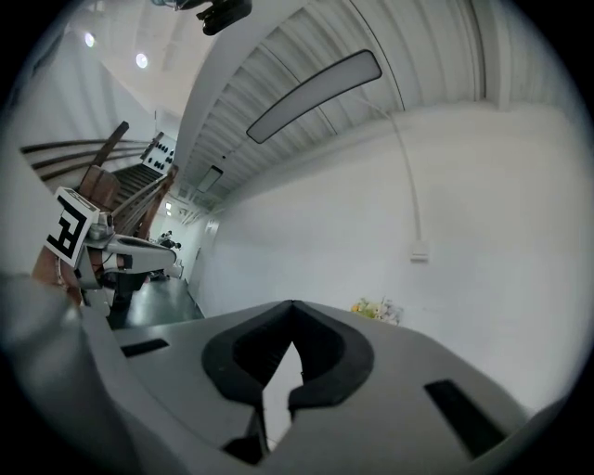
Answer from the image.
Figure out whether the spot at pixel <249, 156> or the spot at pixel <298, 131> is nearer the camera.

spot at pixel <298, 131>

Let me know the depth of the spot at pixel <228, 261>. Answer in meters. Leave out the unit.

1.89

Given 1.3 m, is the spot at pixel <368, 179> nearer the camera than that?

yes

Going by depth from the camera, is the spot at pixel <335, 127> the nearer one relative to the spot at pixel <390, 183>?

no

Is the spot at pixel <340, 275> less than 0.46 m from the camera?

no

